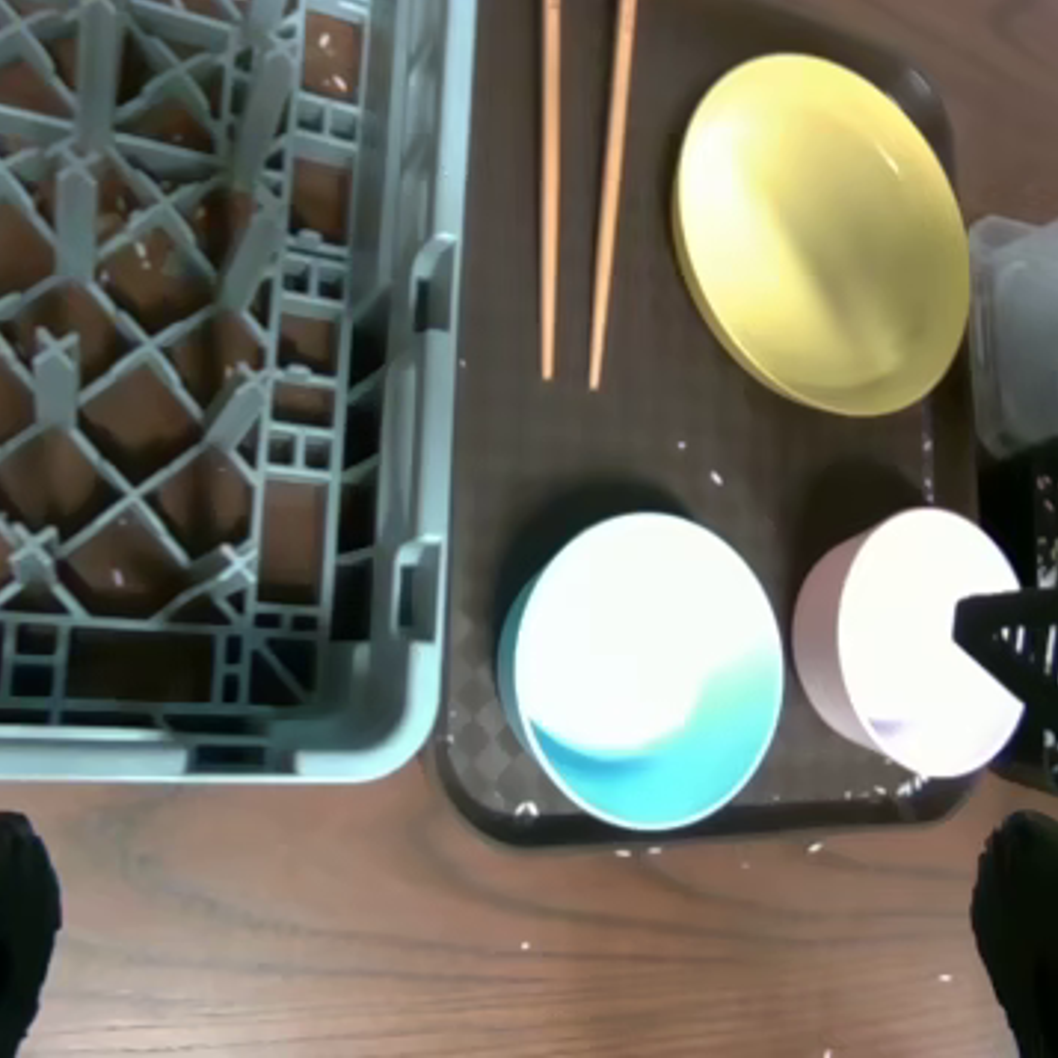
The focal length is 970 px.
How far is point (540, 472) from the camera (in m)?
0.41
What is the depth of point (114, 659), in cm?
32.5
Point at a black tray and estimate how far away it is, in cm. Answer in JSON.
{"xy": [689, 446], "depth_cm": 44.4}
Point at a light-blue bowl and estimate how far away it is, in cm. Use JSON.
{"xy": [644, 611], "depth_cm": 40.7}
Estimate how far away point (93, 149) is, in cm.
33.9
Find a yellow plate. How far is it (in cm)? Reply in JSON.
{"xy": [822, 241], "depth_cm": 48.8}
